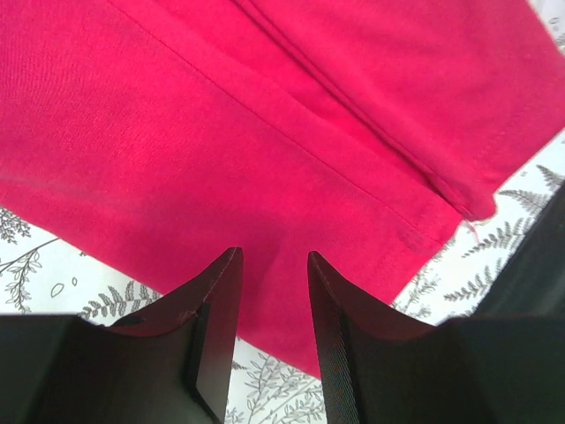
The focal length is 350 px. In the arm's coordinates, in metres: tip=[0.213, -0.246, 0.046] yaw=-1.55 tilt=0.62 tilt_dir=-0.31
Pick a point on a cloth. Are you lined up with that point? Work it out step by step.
Cloth: at (165, 146)
Where the gripper would land if lowered straight down: (259, 233)
Error right in the image ≈ -0.042 m
Error up in the image ≈ 0.045 m
Image right, in the arm's axes = (cos(yaw), sin(yaw)) = (cos(-1.55), sin(-1.55)) = (0.021, -1.000)
Image up, in the arm's axes = (-sin(yaw), cos(yaw)) = (1.000, 0.021)
Move = error right × image right + error up × image up = -0.042 × (0.021, -1.000) + 0.045 × (1.000, 0.021) = (0.044, 0.043) m
New position = tip + move = (0.213, -0.246) + (0.044, 0.043) = (0.257, -0.203) m
Distance to move = √(0.044² + 0.043²) = 0.062 m
Lined up (within 0.02 m)? 0.062 ≥ 0.02, so no
